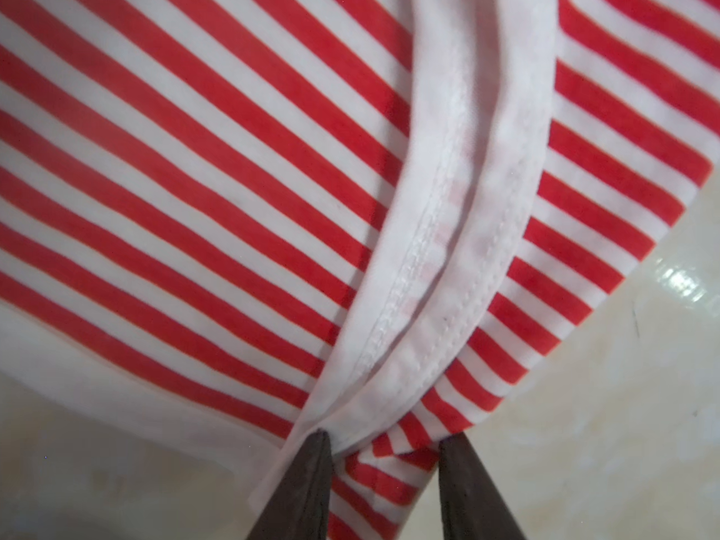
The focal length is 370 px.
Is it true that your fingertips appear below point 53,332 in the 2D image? Yes.
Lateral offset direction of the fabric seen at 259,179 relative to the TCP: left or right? Left.
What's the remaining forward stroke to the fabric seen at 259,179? 12mm.
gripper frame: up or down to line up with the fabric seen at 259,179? Up.
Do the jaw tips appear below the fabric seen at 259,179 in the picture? Yes.
